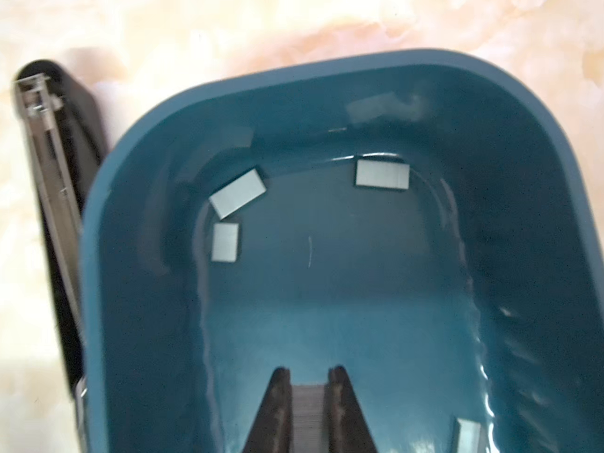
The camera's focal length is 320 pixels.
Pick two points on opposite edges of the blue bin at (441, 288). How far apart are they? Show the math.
Real span ≈ 16.8 cm
Edges: (81, 270), (603, 266)
Apparent span = √((603 − 81)² + (270 − 266)²) = 522 px
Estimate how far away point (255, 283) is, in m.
0.158
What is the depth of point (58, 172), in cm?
14.3
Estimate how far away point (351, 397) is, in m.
0.081
